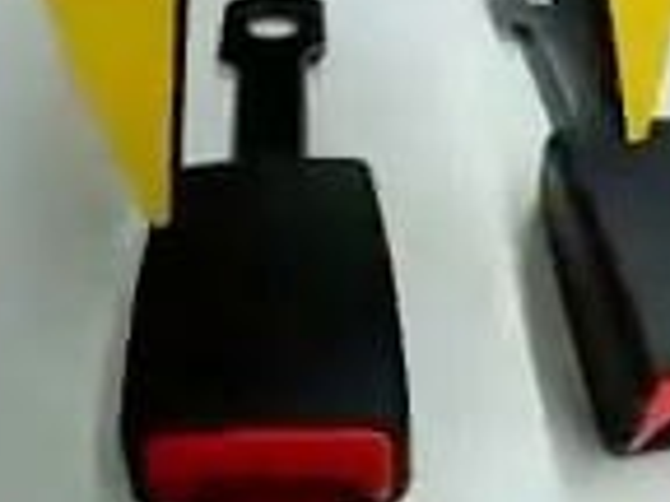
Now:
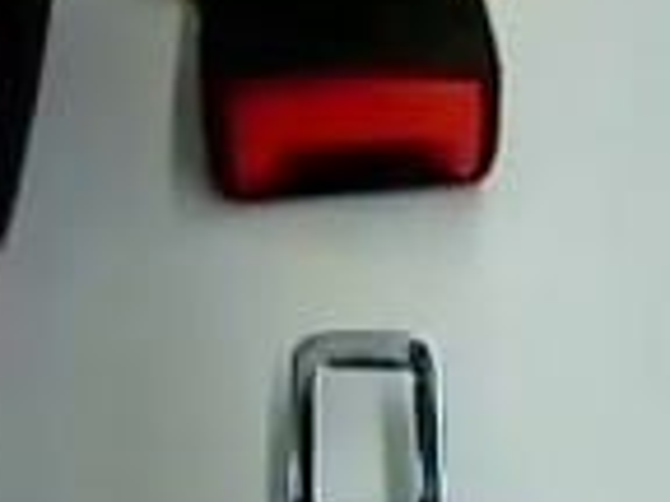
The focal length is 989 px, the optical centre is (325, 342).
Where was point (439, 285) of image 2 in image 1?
out of view
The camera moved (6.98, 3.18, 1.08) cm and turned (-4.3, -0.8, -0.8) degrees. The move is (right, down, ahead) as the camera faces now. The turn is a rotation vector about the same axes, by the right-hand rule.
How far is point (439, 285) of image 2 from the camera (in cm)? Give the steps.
Same point in image 1: out of view, so can't triangulate
Estimated depth ≈ 17.4 cm
